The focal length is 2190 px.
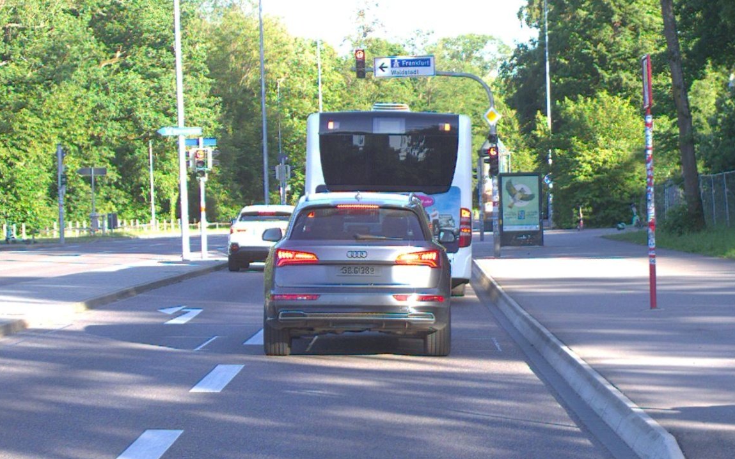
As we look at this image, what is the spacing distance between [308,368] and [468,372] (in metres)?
1.51

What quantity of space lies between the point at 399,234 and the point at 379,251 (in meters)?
0.31

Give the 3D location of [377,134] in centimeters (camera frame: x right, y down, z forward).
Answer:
(14, -141, 3273)

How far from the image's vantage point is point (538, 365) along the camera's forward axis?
20586 millimetres

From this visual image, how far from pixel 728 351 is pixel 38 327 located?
10.0 m

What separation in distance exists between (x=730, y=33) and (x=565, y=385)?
59.4 meters

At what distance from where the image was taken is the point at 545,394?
17685 millimetres

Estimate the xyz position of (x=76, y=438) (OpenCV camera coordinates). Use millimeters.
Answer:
(-1882, 1341, 14184)

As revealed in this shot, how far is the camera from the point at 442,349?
21826 mm

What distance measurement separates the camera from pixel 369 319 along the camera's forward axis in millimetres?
21013

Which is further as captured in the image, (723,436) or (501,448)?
(501,448)

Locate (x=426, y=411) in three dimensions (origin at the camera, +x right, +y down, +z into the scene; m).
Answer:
(0.43, 1.34, 16.15)

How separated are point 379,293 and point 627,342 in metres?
2.41

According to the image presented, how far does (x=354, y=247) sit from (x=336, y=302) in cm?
56

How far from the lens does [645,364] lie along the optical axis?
18.1 m

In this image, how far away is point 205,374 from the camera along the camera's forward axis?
63.4 ft

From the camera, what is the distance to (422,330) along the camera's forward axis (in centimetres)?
2166

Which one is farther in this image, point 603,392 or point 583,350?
point 583,350

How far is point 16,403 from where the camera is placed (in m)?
16.7

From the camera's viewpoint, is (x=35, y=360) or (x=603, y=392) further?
(x=35, y=360)

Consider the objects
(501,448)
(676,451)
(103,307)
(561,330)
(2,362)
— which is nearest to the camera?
(676,451)

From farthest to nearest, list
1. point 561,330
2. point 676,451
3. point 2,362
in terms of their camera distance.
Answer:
1. point 561,330
2. point 2,362
3. point 676,451

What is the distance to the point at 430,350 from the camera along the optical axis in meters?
22.9
